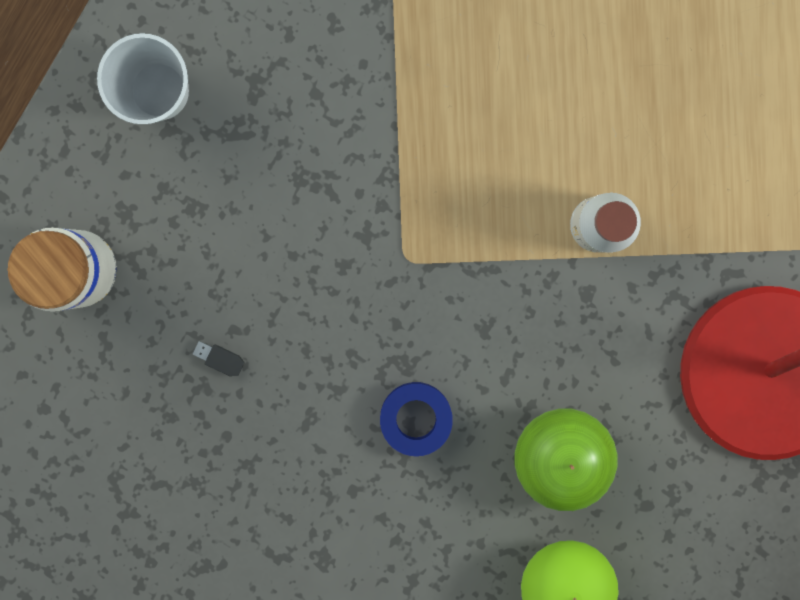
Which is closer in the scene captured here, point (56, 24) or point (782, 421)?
point (782, 421)

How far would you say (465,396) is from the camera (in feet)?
4.057

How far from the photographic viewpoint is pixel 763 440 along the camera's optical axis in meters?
1.220

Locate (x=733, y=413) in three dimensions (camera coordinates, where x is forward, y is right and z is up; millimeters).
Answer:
(1219, 266, -90)

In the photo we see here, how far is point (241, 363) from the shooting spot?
1.227m

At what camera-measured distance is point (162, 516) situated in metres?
1.239

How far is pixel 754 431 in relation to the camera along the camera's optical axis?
1.220 m

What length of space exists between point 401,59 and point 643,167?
21.3 centimetres

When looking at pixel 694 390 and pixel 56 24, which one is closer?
pixel 694 390

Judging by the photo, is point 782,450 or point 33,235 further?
point 782,450

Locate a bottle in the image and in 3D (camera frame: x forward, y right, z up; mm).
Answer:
(605, 223), at (1126, 151, 56)

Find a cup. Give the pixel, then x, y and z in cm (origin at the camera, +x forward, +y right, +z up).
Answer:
(143,79), at (122.5, -20.5, 17.7)

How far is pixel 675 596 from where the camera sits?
1241 millimetres

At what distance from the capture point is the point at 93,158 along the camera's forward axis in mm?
1231

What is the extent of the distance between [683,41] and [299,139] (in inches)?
12.51

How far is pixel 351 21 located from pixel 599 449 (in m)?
0.393

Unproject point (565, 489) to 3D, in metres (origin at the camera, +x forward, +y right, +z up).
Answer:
(1.168, 0.126, -0.145)

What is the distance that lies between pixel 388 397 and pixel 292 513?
12.5 cm

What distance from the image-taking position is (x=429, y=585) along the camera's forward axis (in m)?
1.241
